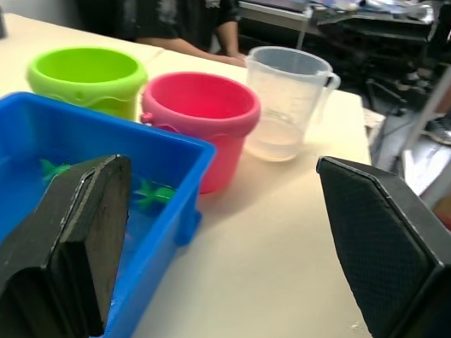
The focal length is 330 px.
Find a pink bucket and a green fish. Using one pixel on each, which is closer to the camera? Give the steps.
Pink bucket: pixel (211, 107), depth ≈ 37.9 cm
Green fish: pixel (161, 195), depth ≈ 30.6 cm
Comparison: 30.6 < 37.9
Closer: green fish
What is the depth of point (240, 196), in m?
0.355
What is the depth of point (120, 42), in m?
0.799
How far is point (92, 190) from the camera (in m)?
0.067
